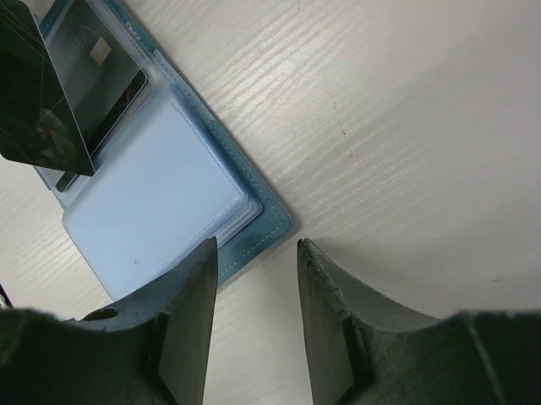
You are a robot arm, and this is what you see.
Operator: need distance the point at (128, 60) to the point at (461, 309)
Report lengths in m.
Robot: 0.175 m
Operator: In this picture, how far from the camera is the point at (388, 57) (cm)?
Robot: 13.4 cm
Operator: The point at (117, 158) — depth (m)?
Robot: 0.173 m
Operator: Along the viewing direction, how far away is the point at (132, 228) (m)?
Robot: 0.176 m
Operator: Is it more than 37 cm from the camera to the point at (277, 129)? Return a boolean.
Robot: False
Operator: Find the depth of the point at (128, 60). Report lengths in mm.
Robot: 165 mm
